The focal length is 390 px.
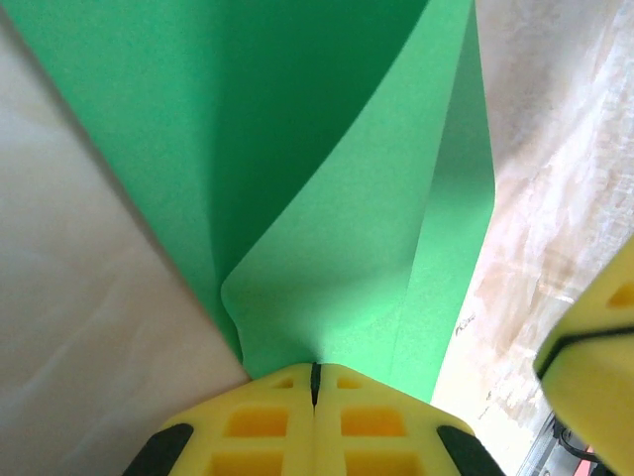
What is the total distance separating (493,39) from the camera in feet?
0.35

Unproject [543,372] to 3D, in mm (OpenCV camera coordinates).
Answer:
(42, 24, 70)

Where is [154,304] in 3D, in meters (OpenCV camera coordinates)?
(-0.025, 0.010, 0.063)

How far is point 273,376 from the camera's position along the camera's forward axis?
0.08 meters

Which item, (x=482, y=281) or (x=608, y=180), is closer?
(x=482, y=281)

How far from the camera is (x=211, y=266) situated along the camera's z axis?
0.07 metres

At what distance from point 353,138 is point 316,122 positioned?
10mm

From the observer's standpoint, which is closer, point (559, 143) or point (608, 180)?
point (559, 143)

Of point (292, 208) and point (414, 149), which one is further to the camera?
point (414, 149)

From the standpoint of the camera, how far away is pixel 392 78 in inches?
3.27

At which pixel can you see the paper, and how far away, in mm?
(327,198), 79 mm

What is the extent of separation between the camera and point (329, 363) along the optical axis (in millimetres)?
91

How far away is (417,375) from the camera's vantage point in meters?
0.13

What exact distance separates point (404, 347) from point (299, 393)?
0.05 meters

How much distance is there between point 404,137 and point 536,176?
93 millimetres

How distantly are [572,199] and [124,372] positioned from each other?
0.21 m

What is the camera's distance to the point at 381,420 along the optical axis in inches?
2.82

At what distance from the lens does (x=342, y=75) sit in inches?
2.91
